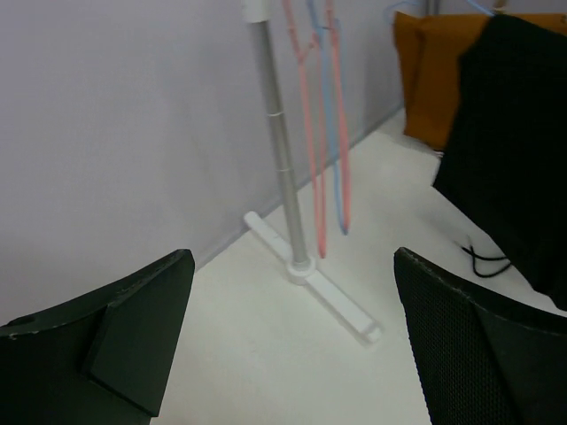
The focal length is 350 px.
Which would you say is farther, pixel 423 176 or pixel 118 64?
pixel 423 176

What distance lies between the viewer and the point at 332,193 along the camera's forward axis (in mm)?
765

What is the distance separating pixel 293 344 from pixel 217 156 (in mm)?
358

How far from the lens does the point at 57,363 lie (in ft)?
0.219

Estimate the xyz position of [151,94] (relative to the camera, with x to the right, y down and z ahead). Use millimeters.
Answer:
(-201, -176, 508)

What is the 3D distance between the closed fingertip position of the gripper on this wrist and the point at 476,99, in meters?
0.393

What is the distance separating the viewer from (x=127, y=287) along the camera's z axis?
101 mm

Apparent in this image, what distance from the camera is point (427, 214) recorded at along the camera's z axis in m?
0.671

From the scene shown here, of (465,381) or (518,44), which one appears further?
(518,44)

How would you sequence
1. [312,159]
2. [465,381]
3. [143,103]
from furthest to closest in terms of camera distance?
[312,159] > [143,103] > [465,381]

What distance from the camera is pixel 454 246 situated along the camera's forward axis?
615 millimetres

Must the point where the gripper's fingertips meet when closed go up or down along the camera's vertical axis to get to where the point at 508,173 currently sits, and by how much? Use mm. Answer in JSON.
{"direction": "up", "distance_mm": 67}

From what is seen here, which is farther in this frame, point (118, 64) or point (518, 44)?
point (118, 64)

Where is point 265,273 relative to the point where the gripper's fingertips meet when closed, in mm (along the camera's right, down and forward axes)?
(-45, 98, 526)

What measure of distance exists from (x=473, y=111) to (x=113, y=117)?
19.12 inches

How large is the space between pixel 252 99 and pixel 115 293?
1.901 feet

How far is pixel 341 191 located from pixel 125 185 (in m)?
0.432

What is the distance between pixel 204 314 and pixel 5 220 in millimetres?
342

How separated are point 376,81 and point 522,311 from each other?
0.842 m

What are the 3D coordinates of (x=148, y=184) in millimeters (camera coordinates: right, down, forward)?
(-233, -47, 575)

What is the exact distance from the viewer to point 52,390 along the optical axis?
0.067m

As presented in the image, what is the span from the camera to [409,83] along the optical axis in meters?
0.719

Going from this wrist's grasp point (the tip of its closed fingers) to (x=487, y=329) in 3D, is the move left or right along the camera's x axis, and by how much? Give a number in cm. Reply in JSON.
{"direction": "right", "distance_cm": 4.3}

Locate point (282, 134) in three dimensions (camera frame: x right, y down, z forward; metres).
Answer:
(-0.007, -0.098, 0.429)

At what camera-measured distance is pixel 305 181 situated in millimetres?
811

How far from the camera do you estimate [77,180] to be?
49.8 centimetres

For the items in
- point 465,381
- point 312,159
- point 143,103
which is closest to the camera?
point 465,381
